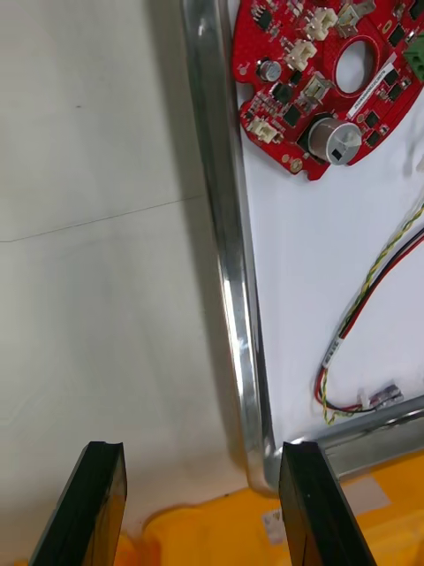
**If you measured straight from the spot at pixel (45, 55) to the spot at pixel (333, 317) with a ruler, what would you get? (Unit: metres) Roughly is fine. Return JSON.**
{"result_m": 0.19}

**If you measured straight from the spot at pixel (200, 371) to the spot at pixel (46, 84) with a ruler, what would you get? (Unit: metres) Roughly is fine. Return JSON.**
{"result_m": 0.16}

**If you measured straight from the spot at pixel (201, 255) to the spot at pixel (362, 262) with a ruler, what would you get? (Unit: metres) Roughly is fine. Return JSON.**
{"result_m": 0.10}

**From where the camera stands, is the spot at pixel (46, 84) or the spot at pixel (362, 262) closer? Return JSON.**
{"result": "spot at pixel (46, 84)"}

**Looking at this photo, what's the depth of the spot at pixel (333, 317)? (Unit: metres) Roughly is fine. Return JSON.**
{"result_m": 0.22}

**Who is nearer to the camera, the spot at pixel (201, 255) or the spot at pixel (200, 371)? Return JSON.**
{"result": "spot at pixel (201, 255)"}

**Which is further into the scene, the spot at pixel (45, 55) or the spot at pixel (87, 186)? Return JSON.**
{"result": "spot at pixel (87, 186)"}

